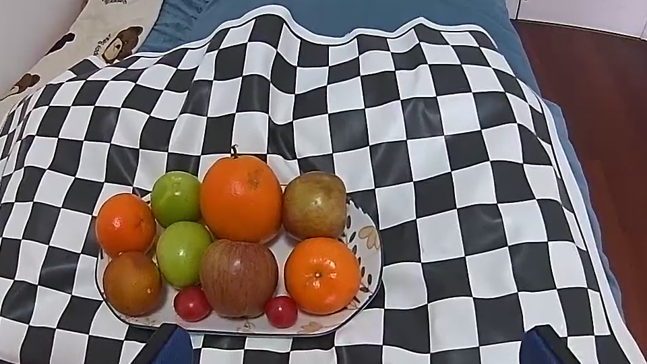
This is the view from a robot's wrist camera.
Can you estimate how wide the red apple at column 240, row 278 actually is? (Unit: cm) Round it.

Measured across, the red apple at column 240, row 278 comes to 6 cm.

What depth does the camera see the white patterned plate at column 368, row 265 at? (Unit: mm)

The white patterned plate at column 368, row 265 sits 359 mm from the camera.

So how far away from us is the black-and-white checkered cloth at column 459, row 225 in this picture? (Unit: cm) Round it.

In this image, the depth of the black-and-white checkered cloth at column 459, row 225 is roughly 35 cm.

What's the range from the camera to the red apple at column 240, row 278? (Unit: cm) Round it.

The z-distance from the camera to the red apple at column 240, row 278 is 31 cm.

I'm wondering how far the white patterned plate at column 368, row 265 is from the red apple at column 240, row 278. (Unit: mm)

The 3D distance between the red apple at column 240, row 278 and the white patterned plate at column 368, row 265 comes to 112 mm.

